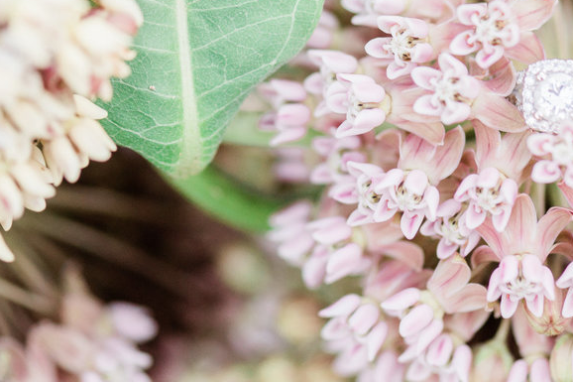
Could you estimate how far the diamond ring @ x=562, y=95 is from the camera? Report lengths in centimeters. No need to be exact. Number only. 19
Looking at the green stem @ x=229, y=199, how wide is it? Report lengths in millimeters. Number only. 6
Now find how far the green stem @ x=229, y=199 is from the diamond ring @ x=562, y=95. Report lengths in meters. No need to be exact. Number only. 0.05
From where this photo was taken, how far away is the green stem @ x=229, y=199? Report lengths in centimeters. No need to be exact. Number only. 22
